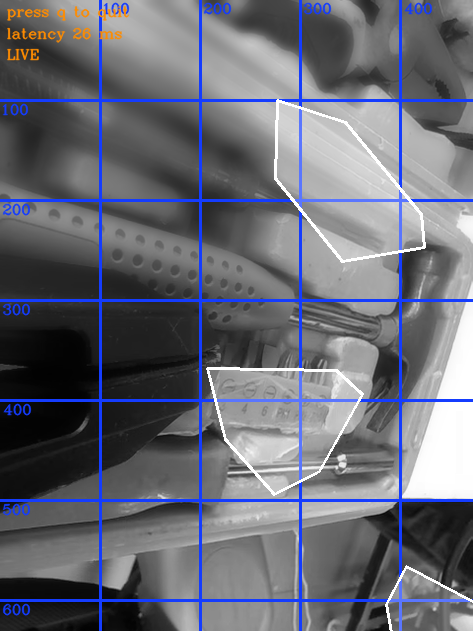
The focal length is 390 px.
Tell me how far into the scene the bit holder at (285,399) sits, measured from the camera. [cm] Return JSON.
{"value_cm": 12.1}
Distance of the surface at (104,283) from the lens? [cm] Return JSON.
{"value_cm": 6.5}
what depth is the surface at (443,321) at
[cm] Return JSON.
{"value_cm": 15.6}
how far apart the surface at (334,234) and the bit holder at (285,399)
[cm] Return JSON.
{"value_cm": 5.3}
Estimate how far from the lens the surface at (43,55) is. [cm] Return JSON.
{"value_cm": 7.4}
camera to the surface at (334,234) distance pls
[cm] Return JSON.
{"value_cm": 12.0}
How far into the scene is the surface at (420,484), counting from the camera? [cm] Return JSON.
{"value_cm": 20.0}
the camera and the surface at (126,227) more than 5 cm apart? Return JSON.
{"value": true}
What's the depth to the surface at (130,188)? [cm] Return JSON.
{"value_cm": 8.6}
